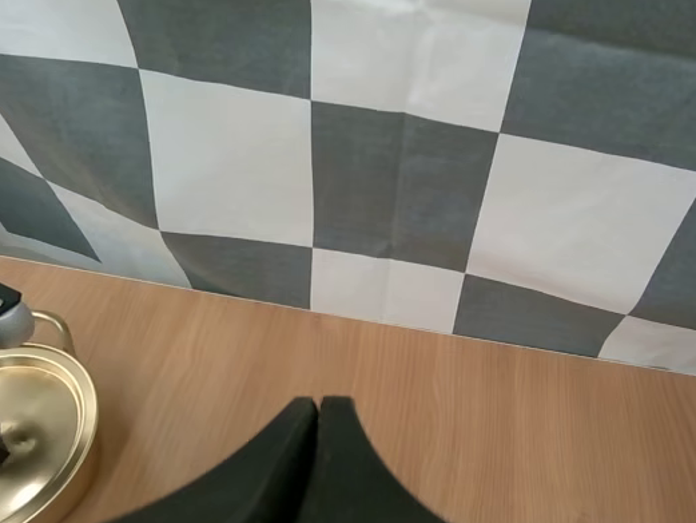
- Which is more close to camera, the spot at pixel 617,518 or the spot at pixel 619,114?
= spot at pixel 619,114
- What distance separates the spot at pixel 506,55 from the camera (cm)? Round it. Digits only.
= 37
- How far does the camera sit from the spot at pixel 498,474 (cm)? Round it. Digits only.
= 46
